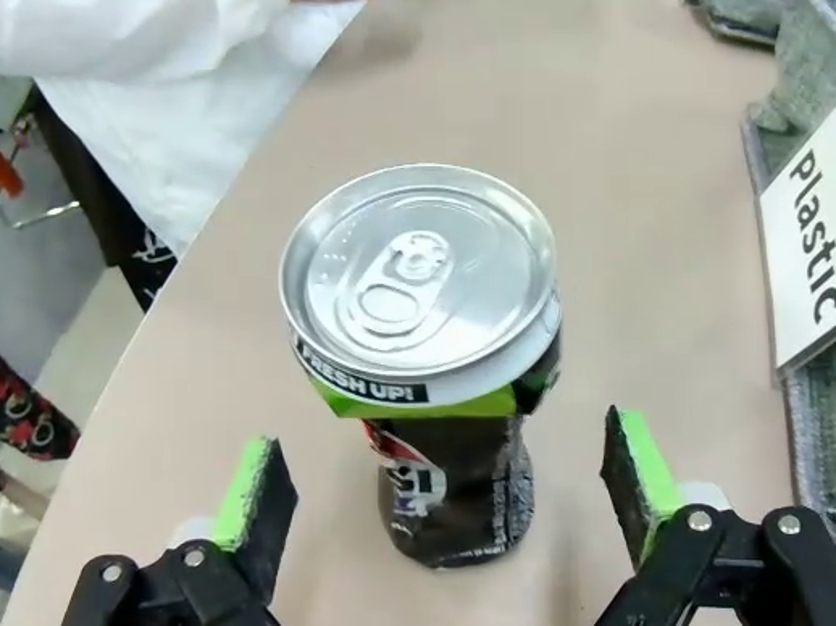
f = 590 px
open gripper how much for the dark can at (417, 275) in mm? -> 48 millimeters.
Give me the depth of the dark can at (417, 275). In mm, please. -> 110 millimeters.
